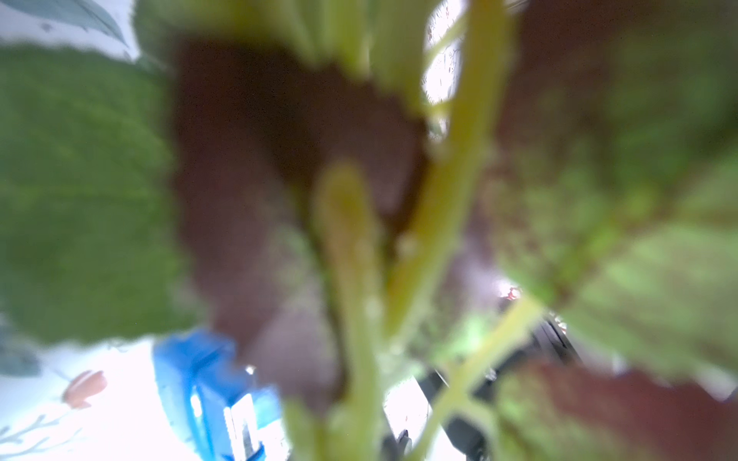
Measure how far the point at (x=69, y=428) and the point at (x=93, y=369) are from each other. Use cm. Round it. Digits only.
2
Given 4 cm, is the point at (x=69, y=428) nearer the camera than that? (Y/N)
N
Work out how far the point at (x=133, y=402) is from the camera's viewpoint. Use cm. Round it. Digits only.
10
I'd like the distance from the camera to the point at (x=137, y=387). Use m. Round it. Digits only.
0.10
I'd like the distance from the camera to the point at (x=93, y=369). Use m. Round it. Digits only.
0.09
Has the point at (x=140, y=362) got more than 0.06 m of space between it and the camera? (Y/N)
Y
